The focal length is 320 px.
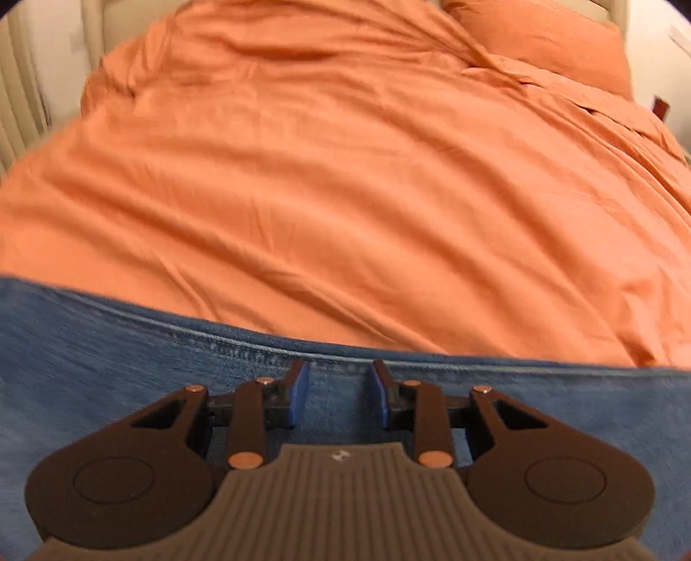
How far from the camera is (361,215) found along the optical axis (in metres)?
0.235

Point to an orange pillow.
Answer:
(539, 39)

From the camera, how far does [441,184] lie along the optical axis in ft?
0.843

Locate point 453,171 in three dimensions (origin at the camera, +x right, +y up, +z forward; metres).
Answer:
(0.103, 0.108, 0.270)

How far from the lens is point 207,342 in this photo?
0.169 metres

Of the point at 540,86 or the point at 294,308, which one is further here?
the point at 540,86

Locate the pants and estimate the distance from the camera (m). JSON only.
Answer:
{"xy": [129, 358], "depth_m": 0.170}

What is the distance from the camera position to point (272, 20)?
0.483 metres

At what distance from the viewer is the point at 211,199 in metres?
0.247

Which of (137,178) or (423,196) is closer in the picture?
(423,196)

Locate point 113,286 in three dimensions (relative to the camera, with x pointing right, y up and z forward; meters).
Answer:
(-0.177, 0.002, 0.204)

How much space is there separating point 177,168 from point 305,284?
20.6 centimetres

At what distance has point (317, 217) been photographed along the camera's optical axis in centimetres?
23.2

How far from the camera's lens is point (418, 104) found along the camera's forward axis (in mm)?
357

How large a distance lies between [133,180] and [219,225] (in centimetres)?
14.9

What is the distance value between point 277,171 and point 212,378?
0.639 ft

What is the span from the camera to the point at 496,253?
8.25 inches

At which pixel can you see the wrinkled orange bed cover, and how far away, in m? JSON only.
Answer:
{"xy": [345, 194], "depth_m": 0.250}

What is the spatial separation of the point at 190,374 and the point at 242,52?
2.040 ft

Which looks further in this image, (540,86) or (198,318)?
(540,86)
